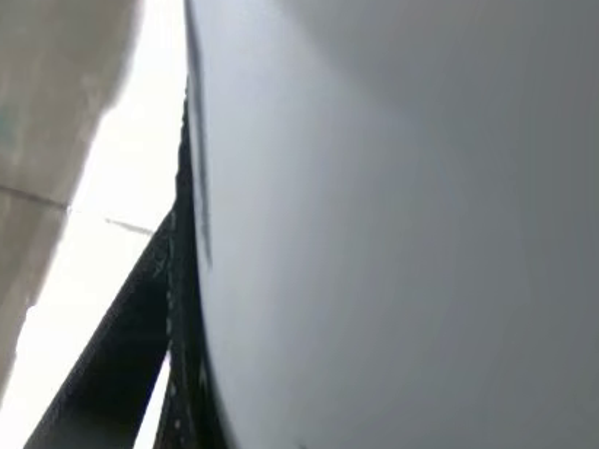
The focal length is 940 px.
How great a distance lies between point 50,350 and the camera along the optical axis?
0.597 m

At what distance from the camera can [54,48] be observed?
63.6 cm

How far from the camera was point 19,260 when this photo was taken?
1.986ft

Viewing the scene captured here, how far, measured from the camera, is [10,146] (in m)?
0.618

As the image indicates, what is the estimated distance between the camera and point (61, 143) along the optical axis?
62.4 centimetres
